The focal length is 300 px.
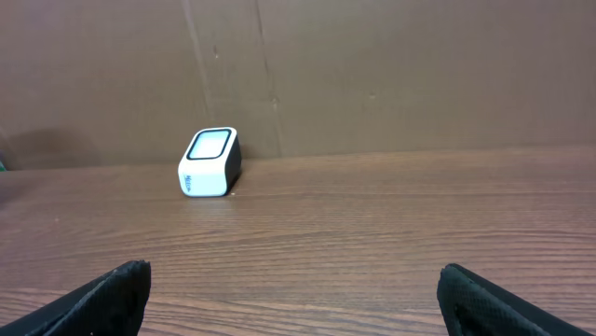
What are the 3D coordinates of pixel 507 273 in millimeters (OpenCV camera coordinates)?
(217, 110, 306)

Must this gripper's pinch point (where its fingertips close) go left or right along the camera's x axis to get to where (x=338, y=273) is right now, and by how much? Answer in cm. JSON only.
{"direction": "right", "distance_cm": 4.8}

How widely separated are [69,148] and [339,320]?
80.8cm

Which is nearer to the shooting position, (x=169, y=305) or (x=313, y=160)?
(x=169, y=305)

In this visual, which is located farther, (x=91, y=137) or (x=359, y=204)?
(x=91, y=137)

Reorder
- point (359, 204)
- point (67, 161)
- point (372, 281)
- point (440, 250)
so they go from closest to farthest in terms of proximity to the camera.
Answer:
point (372, 281), point (440, 250), point (359, 204), point (67, 161)

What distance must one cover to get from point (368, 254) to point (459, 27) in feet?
1.325

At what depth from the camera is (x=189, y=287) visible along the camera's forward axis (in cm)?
34.9

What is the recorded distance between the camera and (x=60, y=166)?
2.611 ft

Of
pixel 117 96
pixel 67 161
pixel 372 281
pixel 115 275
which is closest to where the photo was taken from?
pixel 115 275

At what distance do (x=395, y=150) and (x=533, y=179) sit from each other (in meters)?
0.227

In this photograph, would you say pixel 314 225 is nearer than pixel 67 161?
Yes

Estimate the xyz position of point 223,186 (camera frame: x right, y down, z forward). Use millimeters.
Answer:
(-123, 34, 523)

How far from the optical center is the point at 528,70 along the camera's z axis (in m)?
0.502

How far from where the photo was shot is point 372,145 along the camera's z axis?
2.000 ft

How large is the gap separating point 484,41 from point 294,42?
321 millimetres

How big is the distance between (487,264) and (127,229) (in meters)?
0.500

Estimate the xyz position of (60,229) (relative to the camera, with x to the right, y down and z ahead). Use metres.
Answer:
(-0.394, 0.105, 0.503)

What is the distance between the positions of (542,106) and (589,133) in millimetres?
97

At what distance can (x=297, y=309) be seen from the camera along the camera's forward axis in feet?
0.991

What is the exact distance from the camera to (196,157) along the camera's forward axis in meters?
0.538

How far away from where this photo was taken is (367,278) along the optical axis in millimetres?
326

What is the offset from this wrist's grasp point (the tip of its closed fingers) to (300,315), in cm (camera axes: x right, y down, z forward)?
(0.5, 11.1, 20.0)

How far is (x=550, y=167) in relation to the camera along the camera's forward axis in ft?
1.568

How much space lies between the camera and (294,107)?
1.991ft

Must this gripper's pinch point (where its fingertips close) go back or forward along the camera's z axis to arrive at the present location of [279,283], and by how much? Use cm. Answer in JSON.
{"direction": "forward", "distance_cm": 24.2}

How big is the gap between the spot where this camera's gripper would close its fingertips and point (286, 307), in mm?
238
